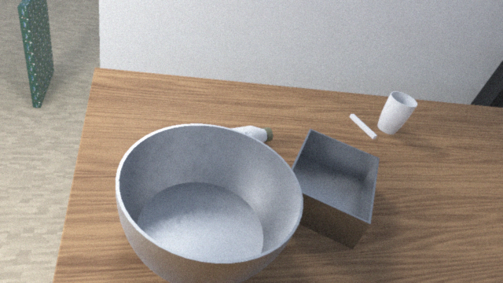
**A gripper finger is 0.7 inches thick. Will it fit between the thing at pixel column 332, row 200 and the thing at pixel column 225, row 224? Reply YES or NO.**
NO

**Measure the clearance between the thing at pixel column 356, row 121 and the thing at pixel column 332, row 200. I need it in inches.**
6.9

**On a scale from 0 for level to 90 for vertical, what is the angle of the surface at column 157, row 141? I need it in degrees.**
86

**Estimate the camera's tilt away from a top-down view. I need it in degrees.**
53

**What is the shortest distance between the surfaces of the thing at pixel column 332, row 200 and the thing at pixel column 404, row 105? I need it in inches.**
8.8

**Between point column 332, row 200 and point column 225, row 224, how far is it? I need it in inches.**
8.6

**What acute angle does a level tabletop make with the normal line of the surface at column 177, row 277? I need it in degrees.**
15

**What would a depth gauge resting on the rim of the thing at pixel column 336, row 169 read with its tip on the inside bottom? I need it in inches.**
2.5

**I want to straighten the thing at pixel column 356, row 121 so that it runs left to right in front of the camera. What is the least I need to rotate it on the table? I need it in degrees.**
62

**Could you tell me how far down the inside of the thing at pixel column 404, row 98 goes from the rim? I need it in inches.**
3.5

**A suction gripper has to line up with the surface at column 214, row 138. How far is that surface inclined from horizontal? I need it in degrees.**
85

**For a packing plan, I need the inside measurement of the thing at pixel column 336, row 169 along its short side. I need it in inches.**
5.4

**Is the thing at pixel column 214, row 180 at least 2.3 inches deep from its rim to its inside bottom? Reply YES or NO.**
YES

